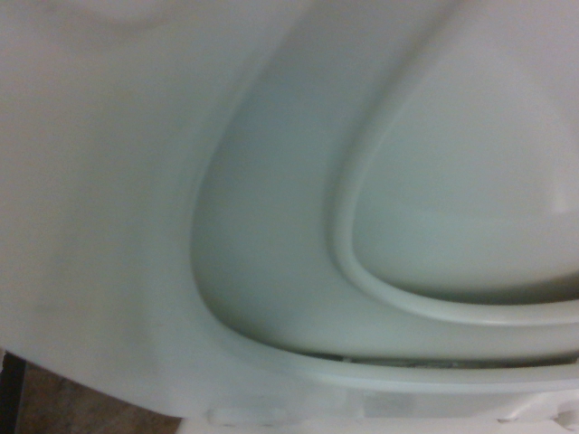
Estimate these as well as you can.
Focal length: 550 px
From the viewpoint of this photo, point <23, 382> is 598 mm away.
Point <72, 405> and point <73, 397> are 9 mm apart.
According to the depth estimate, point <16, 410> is 567 mm from the camera.
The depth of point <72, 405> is 613 mm.
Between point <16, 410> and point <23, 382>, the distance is 38 mm.
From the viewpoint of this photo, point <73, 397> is 615 mm away.
